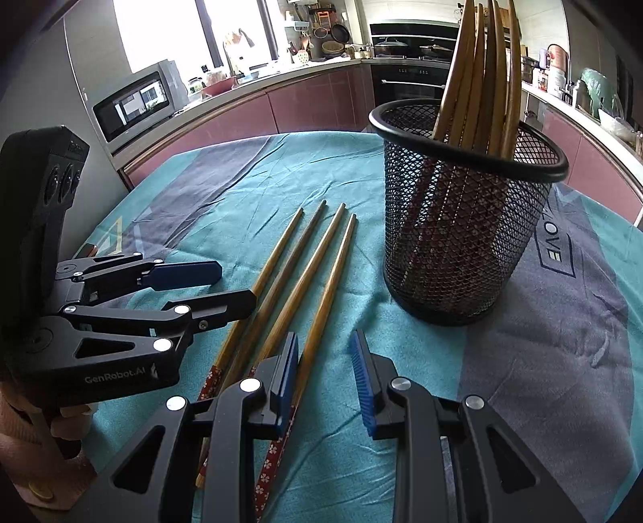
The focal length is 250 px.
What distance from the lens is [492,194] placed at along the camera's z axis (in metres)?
0.061

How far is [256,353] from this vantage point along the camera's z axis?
0.431 ft

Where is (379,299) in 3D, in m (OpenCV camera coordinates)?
(0.032, 0.012, 0.141)

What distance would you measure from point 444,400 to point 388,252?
0.082 metres

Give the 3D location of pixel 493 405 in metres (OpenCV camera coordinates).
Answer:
(0.084, 0.063, 0.089)

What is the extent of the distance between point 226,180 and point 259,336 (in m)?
0.229

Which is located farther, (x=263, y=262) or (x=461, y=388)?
(x=263, y=262)

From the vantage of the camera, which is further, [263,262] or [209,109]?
[209,109]

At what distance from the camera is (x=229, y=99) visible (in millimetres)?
700

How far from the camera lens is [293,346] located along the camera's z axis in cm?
10.7

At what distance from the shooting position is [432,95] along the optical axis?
1519mm

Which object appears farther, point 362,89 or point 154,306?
point 362,89

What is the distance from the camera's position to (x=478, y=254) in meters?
0.083

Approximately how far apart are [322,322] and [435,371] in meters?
0.067

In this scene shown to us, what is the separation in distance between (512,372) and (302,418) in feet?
0.369

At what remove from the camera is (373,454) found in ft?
0.294

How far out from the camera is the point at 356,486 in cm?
8.1
